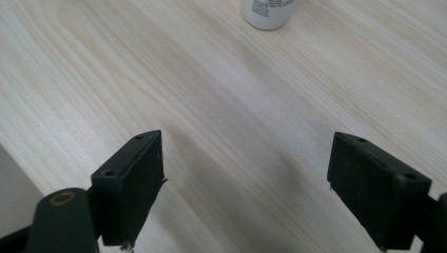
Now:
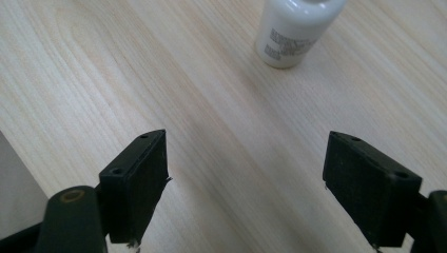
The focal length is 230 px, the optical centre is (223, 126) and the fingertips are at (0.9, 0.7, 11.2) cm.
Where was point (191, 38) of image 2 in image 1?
[179, 12]
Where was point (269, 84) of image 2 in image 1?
[261, 46]
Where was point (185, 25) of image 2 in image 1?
[172, 2]
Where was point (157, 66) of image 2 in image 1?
[149, 40]
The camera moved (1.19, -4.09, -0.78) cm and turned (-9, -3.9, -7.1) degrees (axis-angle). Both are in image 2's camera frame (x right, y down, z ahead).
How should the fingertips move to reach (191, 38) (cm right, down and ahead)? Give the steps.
Same point in image 1: (179, 12)
Lens distortion: small
Without the rotation = (179, 12) rotated by (9, 3.9, 7.1) degrees = (210, -40)
Disparity in y = -40 − 38 = -78 px
Pixels from centre = -40 − 126 = -166 px
Depth = (focal length × move down − pixels from centre × move ahead) ÷ disparity = (230 × (-4.09) − (-166) × (-0.78)) ÷ (-78) = (-940.7 − 129.48) ÷ (-78) = -1070.18 ÷ (-78) = 13.7 cm
Right of the camera = (x − centre x) × depth ÷ focal length = (191 − 223) × 13.7 ÷ 230 = -1.9 cm
Down from the camera = (y − centre y) × depth ÷ focal length = (38 − 126) × 13.7 ÷ 230 = -5.2 cm
From the fingertips = (right, down, depth) − fingertips = (-1.9, -5.2, 13.7) − (0.9, 0.7, 11.2) = (-2.8, -5.9, 2.5) cm
Is that point where the fingertips would close? no
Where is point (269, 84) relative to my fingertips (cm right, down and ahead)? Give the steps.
Same point in image 1: (261, 46)
Lens distortion: small
Without the rotation = (261, 46) rotated by (9, 3.9, 7.1) degrees = (293, 8)
Disparity in y = 8 − 84 = -76 px
Pixels from centre = 8 − 126 = -118 px
Depth = (focal length × move down − pixels from centre × move ahead) ÷ disparity = (230 × (-4.09) − (-118) × (-0.78)) ÷ (-76) = (-940.7 − 92.04) ÷ (-76) = -1032.74 ÷ (-76) = 13.6 cm
Right of the camera = (x − centre x) × depth ÷ focal length = (269 − 223) × 13.6 ÷ 230 = 2.7 cm
Down from the camera = (y − centre y) × depth ÷ focal length = (84 − 126) × 13.6 ÷ 230 = -2.5 cm
From the fingertips = (right, down, depth) − fingertips = (2.7, -2.5, 13.6) − (0.9, 0.7, 11.2) = (1.8, -3.2, 2.4) cm
Is that point where the fingertips would close? no
